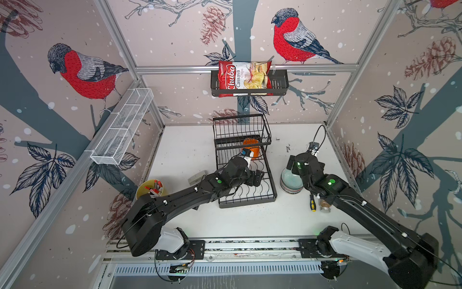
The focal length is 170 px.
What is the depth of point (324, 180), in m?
0.56
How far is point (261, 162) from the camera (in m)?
1.01
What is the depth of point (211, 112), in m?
1.21
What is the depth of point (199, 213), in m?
0.86
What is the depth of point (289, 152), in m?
1.08
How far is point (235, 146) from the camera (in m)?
0.79
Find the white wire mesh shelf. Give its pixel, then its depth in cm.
(135, 102), 91.0 cm
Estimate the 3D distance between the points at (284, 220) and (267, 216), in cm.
8.2
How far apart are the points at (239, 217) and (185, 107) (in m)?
0.76
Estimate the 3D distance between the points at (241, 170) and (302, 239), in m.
0.45
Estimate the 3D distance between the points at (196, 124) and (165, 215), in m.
0.90
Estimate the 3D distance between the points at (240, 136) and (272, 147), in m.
0.22
